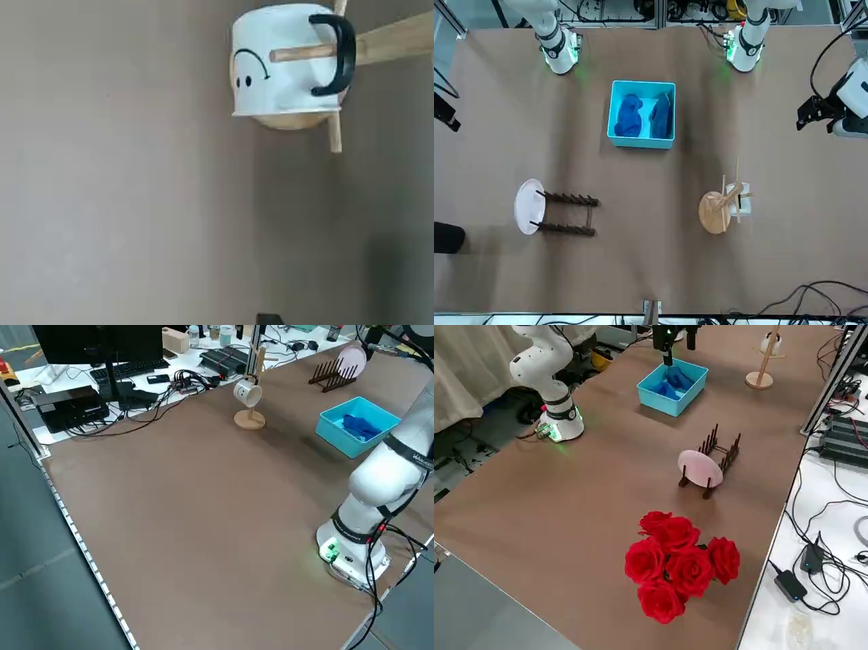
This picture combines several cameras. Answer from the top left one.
Question: Determine the lateral and vertical displacement of the end effector required to align it with the mug at pixel [272, 77] in the end effector's frame. Report lengths in m. Format: JSON Count right and up as positive.
Answer: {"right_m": 0.097, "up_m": 0.097}

Question: How far must the jaws travel forward to reach the level of the mug at pixel [272, 77]? Report lengths in m. Format: JSON
Answer: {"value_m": 0.204}

